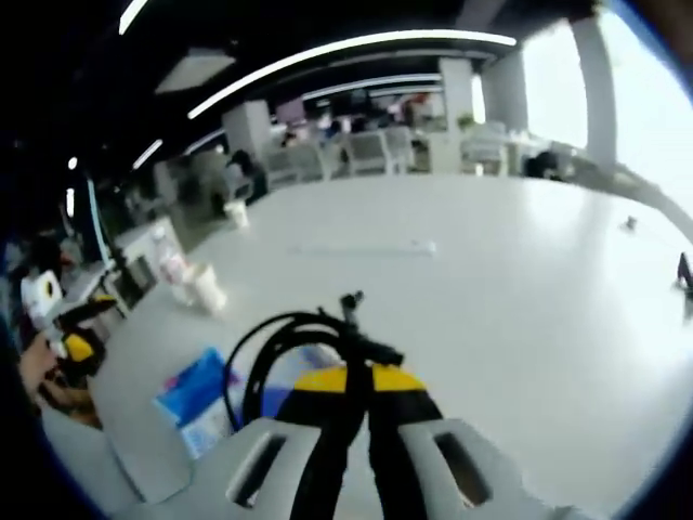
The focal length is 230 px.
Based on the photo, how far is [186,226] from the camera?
3501 millimetres

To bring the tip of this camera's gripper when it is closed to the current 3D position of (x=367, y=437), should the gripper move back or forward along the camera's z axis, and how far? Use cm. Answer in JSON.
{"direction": "forward", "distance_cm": 4.7}

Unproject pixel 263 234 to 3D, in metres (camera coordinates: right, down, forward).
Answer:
(-0.261, -0.083, 0.610)

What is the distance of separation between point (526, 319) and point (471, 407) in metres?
0.152

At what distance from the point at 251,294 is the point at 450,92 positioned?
18.092ft

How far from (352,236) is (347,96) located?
3119 mm

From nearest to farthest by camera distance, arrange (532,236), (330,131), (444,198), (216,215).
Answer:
(532,236)
(444,198)
(330,131)
(216,215)

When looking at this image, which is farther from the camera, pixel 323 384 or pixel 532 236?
pixel 532 236

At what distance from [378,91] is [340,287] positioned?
570.1cm

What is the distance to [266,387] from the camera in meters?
0.218

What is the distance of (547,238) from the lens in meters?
0.380

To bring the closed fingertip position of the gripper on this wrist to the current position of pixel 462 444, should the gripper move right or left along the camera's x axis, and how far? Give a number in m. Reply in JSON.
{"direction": "right", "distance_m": 0.018}

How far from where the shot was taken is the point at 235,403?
0.201 metres

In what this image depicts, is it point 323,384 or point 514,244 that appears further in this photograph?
point 514,244

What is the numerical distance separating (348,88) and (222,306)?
18.946ft

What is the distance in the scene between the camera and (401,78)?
3.980 metres

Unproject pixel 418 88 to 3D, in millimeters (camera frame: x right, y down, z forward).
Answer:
(1446, -4081, 4061)

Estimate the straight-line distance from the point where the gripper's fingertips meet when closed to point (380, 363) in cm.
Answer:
2.4

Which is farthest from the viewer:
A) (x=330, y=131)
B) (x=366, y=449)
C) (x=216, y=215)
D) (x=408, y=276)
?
(x=216, y=215)

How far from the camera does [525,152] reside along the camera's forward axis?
2.039m

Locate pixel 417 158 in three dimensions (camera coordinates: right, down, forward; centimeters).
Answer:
(80.4, -138.4, 273.2)

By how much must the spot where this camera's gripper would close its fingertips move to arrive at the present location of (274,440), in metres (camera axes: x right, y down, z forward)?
(-0.035, -0.005, -0.079)

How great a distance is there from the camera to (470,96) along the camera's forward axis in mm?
3570

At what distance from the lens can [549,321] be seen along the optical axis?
0.752 ft

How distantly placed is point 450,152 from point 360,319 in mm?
2892

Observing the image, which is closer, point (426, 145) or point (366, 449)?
point (366, 449)

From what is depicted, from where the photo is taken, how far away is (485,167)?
245.6cm
